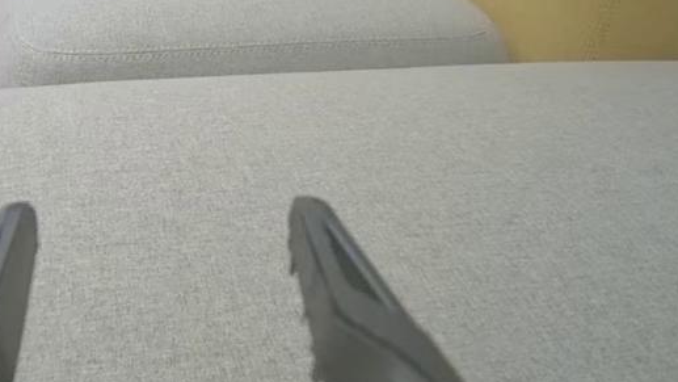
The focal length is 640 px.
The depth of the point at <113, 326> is 248 mm.
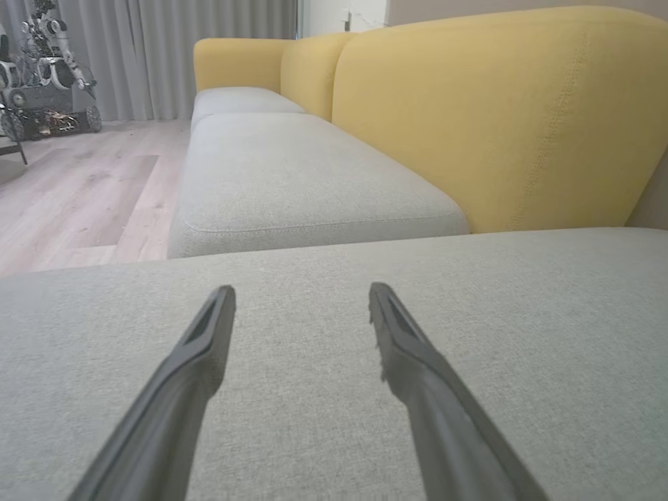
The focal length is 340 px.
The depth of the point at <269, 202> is 588 mm.
